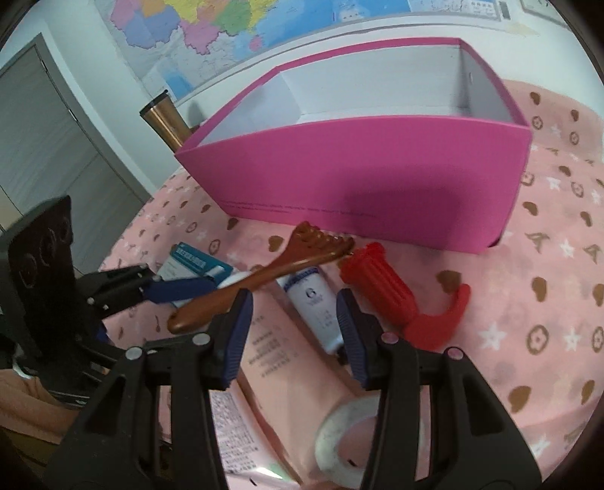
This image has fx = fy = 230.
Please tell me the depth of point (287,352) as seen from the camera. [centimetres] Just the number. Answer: 12.5
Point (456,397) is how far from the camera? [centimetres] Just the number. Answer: 4.0
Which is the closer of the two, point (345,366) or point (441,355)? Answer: point (441,355)
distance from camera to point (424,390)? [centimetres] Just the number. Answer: 9.5
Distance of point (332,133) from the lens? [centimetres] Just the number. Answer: 11.3
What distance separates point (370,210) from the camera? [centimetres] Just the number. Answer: 15.3
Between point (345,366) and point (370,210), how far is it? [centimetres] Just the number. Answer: 10.5
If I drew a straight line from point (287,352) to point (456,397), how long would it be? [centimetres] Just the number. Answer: 10.0
